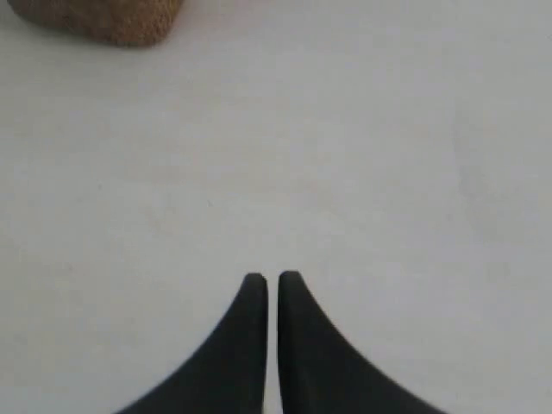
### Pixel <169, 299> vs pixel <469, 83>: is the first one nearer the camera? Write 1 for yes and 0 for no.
1

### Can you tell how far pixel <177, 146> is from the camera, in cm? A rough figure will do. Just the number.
40

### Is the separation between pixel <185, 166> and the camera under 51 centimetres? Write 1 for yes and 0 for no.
1

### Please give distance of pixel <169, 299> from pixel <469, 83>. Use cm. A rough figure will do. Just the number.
36

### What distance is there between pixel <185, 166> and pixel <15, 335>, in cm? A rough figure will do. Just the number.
19

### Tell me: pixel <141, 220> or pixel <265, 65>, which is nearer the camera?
pixel <141, 220>

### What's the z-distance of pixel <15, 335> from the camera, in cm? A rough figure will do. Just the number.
33

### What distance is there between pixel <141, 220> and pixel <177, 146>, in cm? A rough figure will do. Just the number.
8

